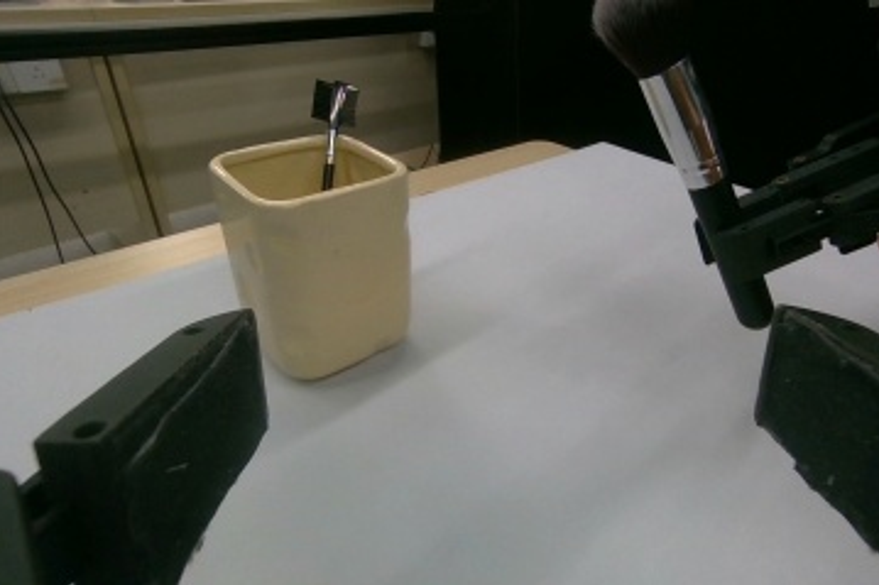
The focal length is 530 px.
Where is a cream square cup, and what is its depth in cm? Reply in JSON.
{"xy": [319, 243], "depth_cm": 24.4}
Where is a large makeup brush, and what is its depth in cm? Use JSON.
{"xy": [642, 28], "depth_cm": 18.4}
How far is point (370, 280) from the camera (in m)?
0.275
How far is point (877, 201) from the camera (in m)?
0.203
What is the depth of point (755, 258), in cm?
21.6
